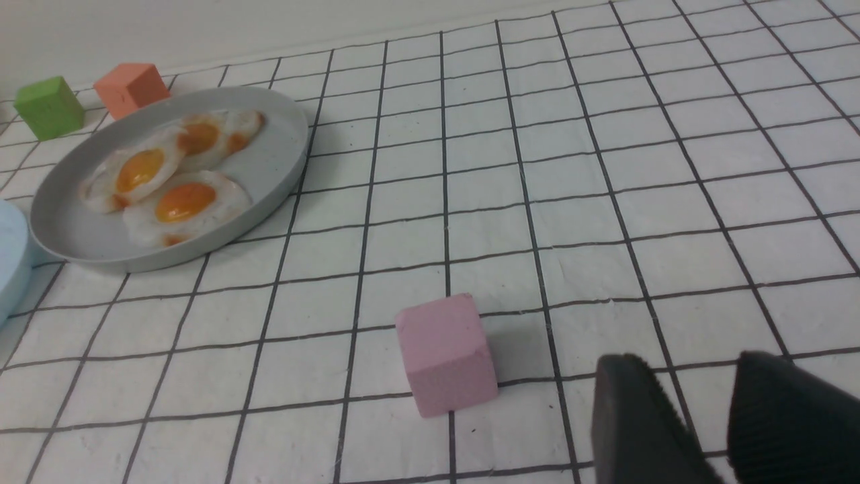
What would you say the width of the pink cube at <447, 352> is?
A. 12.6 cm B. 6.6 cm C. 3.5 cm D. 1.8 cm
C
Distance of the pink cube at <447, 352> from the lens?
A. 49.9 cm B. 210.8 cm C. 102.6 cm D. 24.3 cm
D
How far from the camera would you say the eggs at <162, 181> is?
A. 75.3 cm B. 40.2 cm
B
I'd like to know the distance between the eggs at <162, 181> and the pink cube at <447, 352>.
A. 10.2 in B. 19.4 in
A
